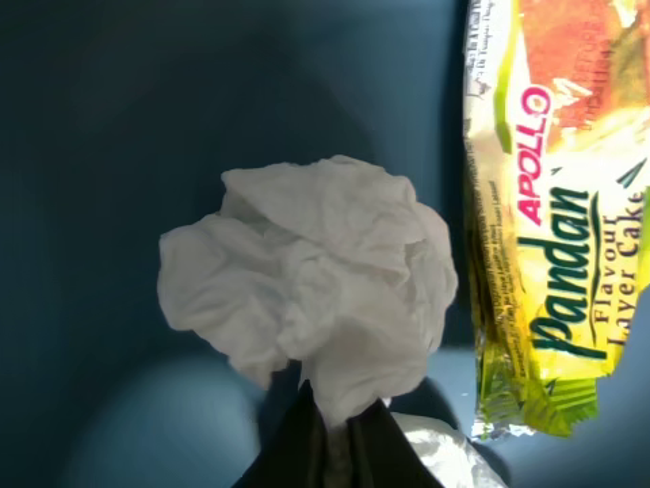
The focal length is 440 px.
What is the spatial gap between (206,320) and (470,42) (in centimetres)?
8.4

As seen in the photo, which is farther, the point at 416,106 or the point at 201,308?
the point at 416,106

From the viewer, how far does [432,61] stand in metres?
0.11

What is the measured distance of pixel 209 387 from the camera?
11.5cm

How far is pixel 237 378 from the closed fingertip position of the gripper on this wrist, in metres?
0.03

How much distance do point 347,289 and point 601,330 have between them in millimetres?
70

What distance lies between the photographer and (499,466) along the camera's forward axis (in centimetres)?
12.3

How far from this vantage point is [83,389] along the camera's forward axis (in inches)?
4.39

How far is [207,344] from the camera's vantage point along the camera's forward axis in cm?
11.3

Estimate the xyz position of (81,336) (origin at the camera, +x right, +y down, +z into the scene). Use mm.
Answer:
(-60, 23, 110)

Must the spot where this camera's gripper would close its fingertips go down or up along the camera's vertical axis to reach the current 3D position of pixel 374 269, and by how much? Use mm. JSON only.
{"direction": "up", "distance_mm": 29}

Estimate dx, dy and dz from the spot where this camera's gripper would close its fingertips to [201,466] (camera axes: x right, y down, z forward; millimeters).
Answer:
(-34, 26, 23)

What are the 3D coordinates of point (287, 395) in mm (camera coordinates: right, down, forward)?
(-10, 40, 116)

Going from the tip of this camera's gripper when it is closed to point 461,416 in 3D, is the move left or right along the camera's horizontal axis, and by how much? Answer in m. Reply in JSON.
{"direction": "right", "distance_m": 0.037}

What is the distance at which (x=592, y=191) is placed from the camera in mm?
104

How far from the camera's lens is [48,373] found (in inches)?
4.34

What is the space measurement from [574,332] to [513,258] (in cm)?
2.6

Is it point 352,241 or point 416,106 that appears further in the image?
point 416,106

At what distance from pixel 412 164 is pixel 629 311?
6.6 centimetres

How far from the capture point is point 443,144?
4.39 inches

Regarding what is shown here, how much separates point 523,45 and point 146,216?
96mm

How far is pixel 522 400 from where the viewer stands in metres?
0.10

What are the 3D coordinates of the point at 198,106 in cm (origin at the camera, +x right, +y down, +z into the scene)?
(-3.0, -3.3, 10.6)

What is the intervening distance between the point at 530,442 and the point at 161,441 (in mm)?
102
